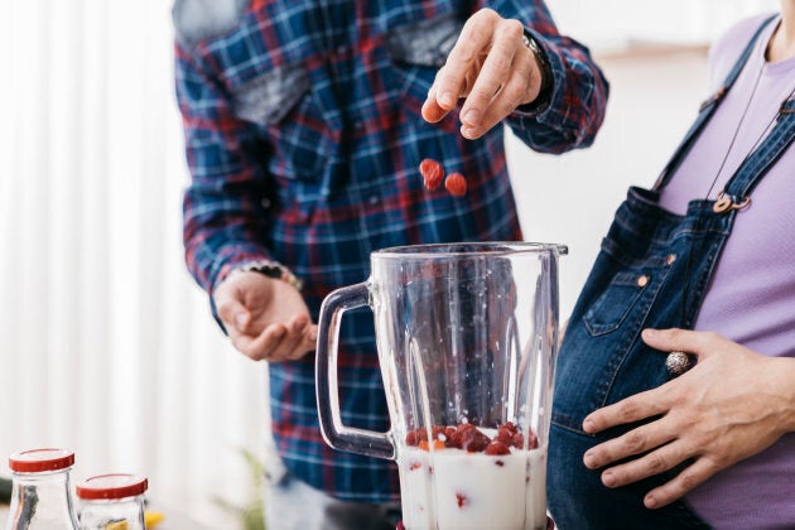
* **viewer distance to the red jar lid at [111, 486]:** 3 feet
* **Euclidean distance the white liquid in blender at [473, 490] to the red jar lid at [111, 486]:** 1 foot
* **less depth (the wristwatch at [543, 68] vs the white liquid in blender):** the white liquid in blender
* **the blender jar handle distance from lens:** 4 feet
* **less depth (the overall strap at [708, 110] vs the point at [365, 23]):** the overall strap at [708, 110]
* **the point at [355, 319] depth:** 5 feet
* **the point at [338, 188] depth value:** 5 feet
